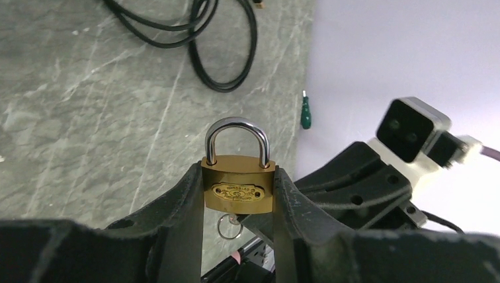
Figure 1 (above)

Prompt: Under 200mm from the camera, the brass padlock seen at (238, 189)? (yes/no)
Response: yes

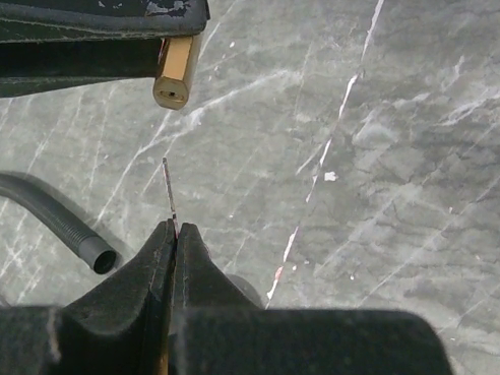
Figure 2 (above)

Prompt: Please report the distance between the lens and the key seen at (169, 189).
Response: 341mm

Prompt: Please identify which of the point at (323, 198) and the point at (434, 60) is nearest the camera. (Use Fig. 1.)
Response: the point at (323, 198)

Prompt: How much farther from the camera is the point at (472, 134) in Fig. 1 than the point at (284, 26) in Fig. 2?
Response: 267mm

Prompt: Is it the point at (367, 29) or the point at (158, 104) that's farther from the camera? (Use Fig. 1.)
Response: the point at (367, 29)

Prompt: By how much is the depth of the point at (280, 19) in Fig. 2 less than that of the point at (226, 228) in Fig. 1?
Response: 217mm

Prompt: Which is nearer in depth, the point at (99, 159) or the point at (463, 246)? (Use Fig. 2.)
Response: the point at (463, 246)

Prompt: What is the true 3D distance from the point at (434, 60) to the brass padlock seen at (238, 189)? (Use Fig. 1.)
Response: 632mm

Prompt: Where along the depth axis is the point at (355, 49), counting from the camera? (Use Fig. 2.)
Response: 275mm

